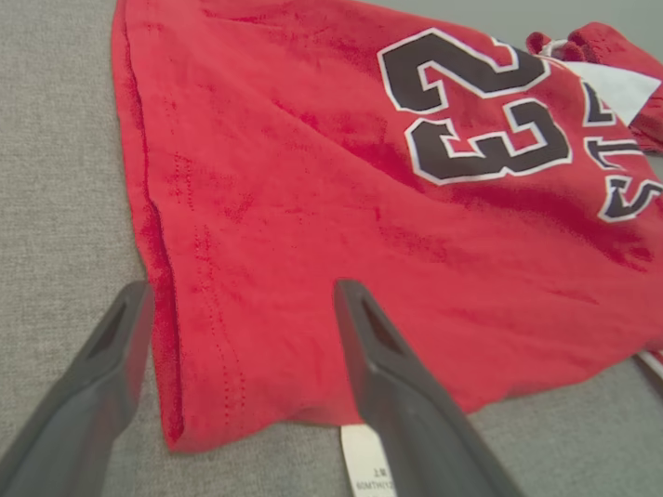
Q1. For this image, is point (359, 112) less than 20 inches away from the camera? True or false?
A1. True

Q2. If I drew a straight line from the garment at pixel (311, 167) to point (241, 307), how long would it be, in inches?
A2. 3.4

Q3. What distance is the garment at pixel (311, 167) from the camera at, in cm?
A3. 21.5

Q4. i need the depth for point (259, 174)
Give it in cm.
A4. 20.2

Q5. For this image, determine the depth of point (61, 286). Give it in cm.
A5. 14.0

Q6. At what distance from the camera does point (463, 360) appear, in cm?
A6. 18.5

